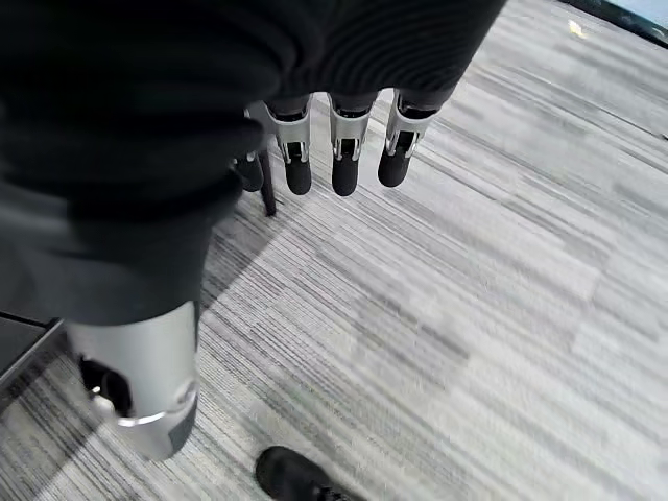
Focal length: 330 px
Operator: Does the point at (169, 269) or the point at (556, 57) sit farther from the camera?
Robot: Looks like the point at (556, 57).
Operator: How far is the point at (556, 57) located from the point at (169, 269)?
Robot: Approximately 120.8cm.
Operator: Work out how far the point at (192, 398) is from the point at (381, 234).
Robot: roughly 60.8cm
